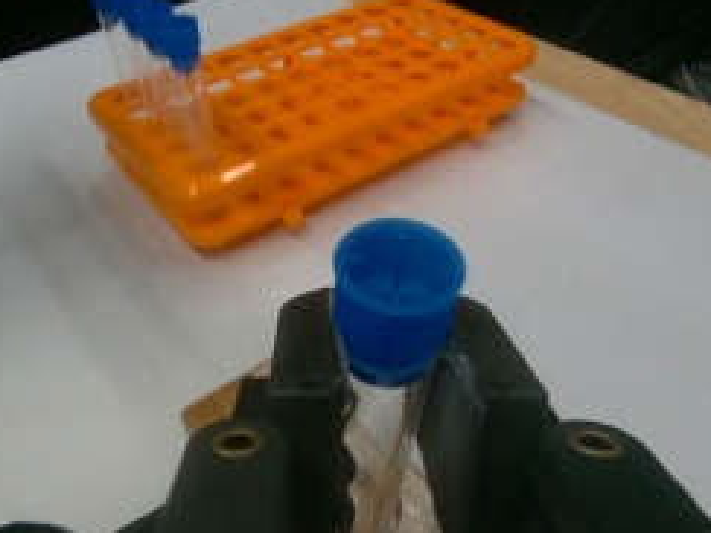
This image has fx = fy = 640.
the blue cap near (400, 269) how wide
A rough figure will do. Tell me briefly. Around 14mm across.
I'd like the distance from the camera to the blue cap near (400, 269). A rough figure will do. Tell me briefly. Roughly 73mm from the viewpoint.
